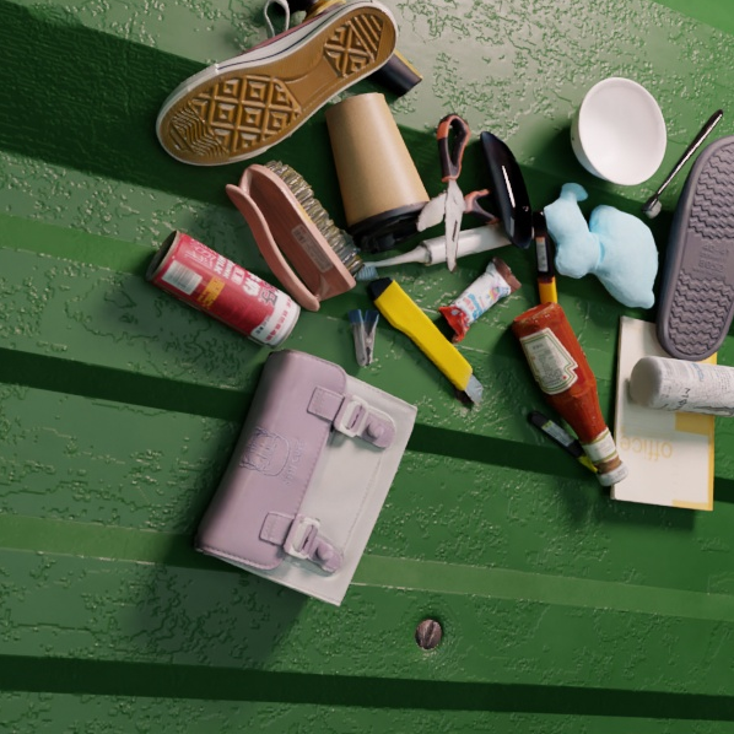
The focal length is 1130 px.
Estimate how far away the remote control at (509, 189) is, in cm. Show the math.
Opposite edges: (492, 133), (523, 249)
Real size parallel to the image plane ≈ 12.5 cm
Apparent size = √((523 - 492)² + (249 - 133)²) = 120 px
Depth = focal length × real size / apparent size = 1130 × 12.5 / 120 = 117.7 cm
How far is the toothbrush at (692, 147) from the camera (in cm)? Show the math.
Opposite edges: (716, 110), (646, 217)
Real size parallel to the image plane ≈ 15.2 cm
Apparent size = √((716 - 646)² + (217 - 110)²) = 128 px
Depth = focal length × real size / apparent size = 1130 × 15.2 / 128 = 134.2 cm
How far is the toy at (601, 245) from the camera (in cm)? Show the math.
Opposite edges: (542, 211), (657, 274)
Real size parallel to the image plane ≈ 14.5 cm
Apparent size = √((657 - 542)² + (274 - 211)²) = 131 px
Depth = focal length × real size / apparent size = 1130 × 14.5 / 131 = 125.1 cm
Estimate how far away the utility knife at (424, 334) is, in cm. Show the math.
Opposite edges: (372, 280), (481, 399)
Real size parallel to the image plane ≈ 16.4 cm
Apparent size = √((481 - 372)² + (399 - 280)²) = 161 px
Depth = focal length × real size / apparent size = 1130 × 16.4 / 161 = 115.1 cm
